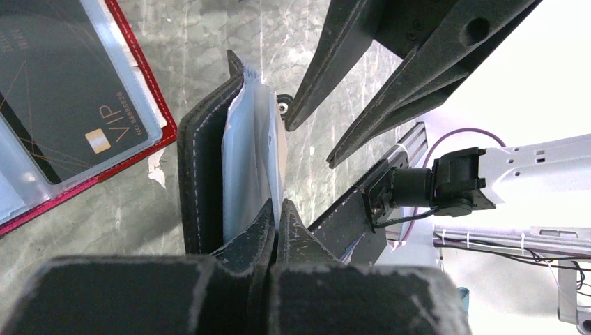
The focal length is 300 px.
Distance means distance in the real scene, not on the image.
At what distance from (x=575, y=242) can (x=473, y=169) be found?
445mm

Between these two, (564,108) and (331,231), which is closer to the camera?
(331,231)

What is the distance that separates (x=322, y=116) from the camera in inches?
13.76

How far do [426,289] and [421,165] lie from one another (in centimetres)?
72.5

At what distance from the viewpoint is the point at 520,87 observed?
22.99 inches

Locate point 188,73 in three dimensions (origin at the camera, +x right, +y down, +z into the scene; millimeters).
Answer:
(-74, -67, 209)

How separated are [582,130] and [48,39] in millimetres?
771

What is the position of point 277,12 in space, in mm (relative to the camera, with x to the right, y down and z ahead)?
(-16, -152, 291)

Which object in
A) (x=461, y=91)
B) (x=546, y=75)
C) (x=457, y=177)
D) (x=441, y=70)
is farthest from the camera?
(x=461, y=91)

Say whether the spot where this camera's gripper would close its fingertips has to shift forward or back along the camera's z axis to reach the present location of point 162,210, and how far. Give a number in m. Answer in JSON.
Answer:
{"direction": "forward", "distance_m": 0.042}

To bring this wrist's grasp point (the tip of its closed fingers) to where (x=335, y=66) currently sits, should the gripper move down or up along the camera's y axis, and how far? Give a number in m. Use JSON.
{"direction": "up", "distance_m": 0.066}

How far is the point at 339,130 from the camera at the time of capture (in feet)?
1.25

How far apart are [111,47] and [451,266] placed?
100.6 centimetres

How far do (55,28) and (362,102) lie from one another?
1.220 feet

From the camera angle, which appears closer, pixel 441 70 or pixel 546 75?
pixel 441 70

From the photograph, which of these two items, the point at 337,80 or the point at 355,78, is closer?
the point at 337,80

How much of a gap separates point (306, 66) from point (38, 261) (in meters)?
0.28

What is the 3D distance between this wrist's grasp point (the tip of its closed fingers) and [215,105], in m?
0.06

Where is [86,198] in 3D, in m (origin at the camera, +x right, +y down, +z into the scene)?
(-0.110, 0.015, 0.158)

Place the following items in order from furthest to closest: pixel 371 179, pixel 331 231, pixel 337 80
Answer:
1. pixel 371 179
2. pixel 331 231
3. pixel 337 80

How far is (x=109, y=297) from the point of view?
31mm

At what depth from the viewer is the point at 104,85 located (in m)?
0.16

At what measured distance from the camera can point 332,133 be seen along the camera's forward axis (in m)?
0.37

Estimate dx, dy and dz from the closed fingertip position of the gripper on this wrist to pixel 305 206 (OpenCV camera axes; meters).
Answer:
(0.018, 0.021, 0.169)

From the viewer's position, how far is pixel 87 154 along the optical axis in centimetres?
15.1

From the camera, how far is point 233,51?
24.3cm

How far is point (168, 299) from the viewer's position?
3.1 cm
